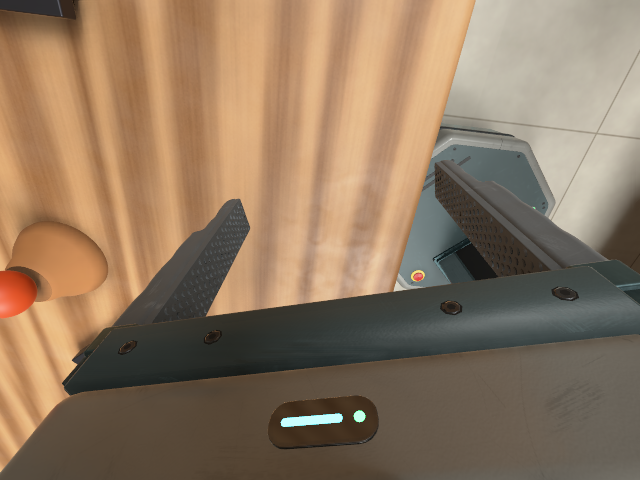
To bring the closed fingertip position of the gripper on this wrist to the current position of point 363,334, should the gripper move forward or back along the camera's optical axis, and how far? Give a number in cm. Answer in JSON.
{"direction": "back", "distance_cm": 13.8}

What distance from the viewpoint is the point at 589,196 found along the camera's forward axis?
3.913ft

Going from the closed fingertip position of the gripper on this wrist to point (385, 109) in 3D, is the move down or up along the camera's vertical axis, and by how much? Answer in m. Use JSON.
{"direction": "up", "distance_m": 0.106}

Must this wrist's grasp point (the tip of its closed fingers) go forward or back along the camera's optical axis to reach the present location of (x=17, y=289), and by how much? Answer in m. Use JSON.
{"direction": "forward", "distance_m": 0.117}

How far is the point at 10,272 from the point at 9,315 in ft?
0.15

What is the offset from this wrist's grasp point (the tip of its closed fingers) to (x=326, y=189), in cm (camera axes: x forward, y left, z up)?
(15.0, 0.3, 3.0)

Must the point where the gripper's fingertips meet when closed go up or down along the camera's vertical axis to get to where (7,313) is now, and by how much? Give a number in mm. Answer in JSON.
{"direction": "down", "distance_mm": 106}

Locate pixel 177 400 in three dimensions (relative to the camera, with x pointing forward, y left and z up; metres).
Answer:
(0.062, 0.029, -0.033)

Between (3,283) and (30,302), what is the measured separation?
0.03 m

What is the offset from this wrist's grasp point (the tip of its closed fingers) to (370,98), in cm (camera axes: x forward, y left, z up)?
(10.3, -4.0, 11.5)

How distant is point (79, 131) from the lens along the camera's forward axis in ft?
1.08

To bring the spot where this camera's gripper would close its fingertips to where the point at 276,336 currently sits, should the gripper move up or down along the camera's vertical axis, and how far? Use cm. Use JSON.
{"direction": "down", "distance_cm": 5.2}

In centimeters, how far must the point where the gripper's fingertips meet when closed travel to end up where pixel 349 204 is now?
16.1

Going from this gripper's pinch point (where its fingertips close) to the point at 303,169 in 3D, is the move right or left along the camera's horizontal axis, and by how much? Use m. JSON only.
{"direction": "left", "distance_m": 0.030}

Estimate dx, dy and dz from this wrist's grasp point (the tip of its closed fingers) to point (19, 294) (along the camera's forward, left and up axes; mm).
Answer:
(118, 330, -87)

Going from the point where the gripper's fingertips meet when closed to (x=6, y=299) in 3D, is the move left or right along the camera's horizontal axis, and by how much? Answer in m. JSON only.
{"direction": "left", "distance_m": 0.335}

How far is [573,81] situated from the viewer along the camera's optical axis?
100.3cm

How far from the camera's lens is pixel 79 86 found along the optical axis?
30.7 cm

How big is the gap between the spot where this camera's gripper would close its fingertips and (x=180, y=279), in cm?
11.4

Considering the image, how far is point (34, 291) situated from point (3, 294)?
2.8cm
